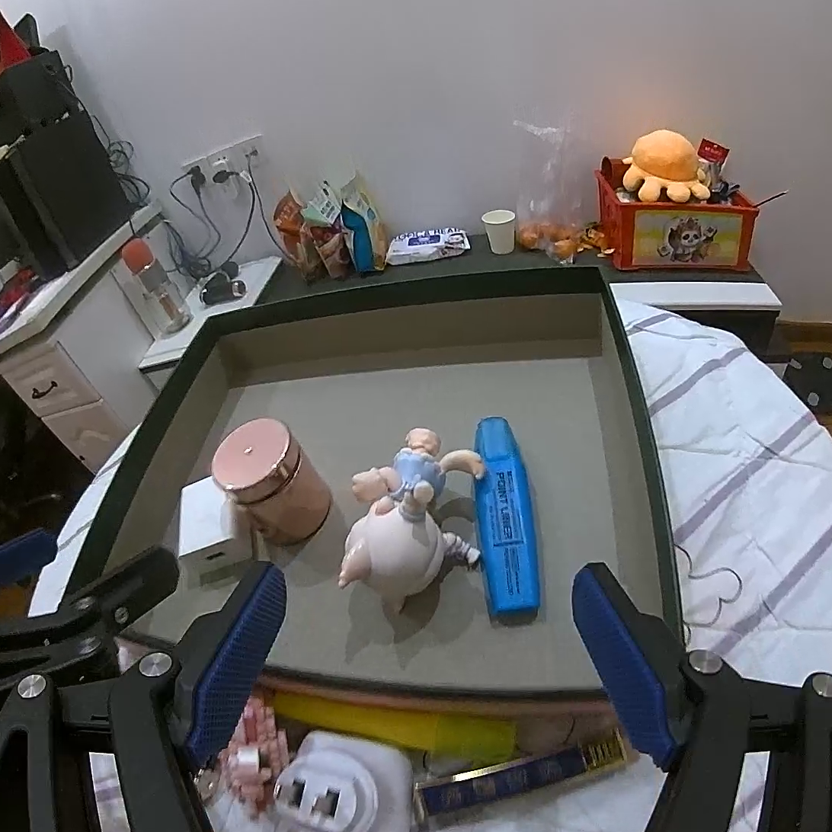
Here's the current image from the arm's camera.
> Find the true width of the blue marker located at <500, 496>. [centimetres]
2.6
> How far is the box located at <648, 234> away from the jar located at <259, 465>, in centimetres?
91.7
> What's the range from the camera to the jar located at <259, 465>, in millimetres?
212
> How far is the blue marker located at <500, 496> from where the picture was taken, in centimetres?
22.0
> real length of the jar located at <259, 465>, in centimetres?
6.8
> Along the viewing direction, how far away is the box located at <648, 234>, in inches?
31.9
